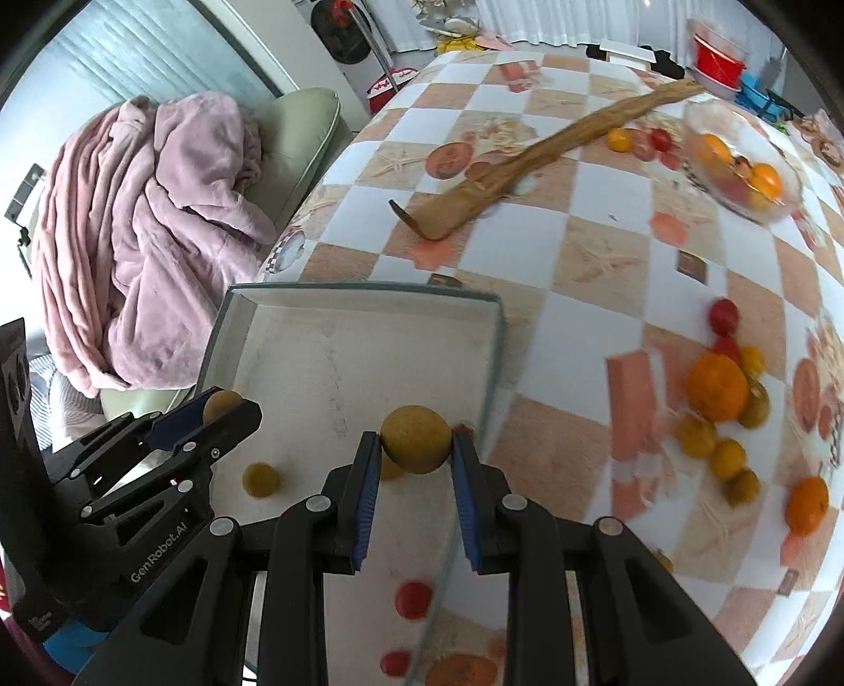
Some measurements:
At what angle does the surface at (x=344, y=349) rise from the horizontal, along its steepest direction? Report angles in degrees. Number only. 1
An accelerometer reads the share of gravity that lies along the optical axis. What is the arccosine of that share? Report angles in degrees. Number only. 27
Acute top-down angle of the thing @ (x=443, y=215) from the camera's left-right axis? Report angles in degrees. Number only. 33
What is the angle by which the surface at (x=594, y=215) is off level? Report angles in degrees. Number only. 0
